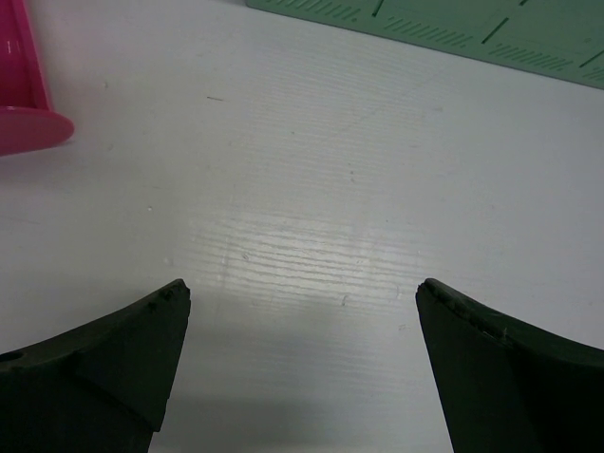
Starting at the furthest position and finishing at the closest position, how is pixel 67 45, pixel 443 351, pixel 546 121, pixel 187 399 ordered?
pixel 546 121 > pixel 67 45 > pixel 187 399 > pixel 443 351

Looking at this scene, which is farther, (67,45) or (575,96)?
(575,96)

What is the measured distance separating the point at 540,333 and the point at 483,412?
0.025 metres

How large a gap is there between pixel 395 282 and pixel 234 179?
116 mm

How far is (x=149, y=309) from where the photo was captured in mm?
112

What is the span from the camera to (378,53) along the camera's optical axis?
0.253 metres

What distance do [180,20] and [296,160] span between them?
11.4 centimetres

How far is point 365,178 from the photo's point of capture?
0.236 meters

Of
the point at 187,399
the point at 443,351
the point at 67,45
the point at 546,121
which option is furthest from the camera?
the point at 546,121

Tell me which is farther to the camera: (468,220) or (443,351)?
(468,220)

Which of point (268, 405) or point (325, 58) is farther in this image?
point (325, 58)

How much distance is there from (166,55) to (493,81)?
0.224 metres

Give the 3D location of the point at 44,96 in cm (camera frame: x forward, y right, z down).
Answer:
(17.8, -12.3, -6.2)

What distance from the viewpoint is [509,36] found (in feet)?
0.792

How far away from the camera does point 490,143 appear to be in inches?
10.12

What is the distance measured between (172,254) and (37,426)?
146mm

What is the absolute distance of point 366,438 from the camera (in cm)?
20.9

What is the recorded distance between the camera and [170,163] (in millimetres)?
216

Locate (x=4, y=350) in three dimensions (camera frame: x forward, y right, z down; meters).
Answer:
(0.185, -0.148, 0.062)

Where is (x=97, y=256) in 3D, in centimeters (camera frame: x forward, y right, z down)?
(20.0, -11.0, 1.6)

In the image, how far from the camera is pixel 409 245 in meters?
0.234

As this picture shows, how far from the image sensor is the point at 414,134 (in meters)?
0.248

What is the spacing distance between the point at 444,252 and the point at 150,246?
178 mm
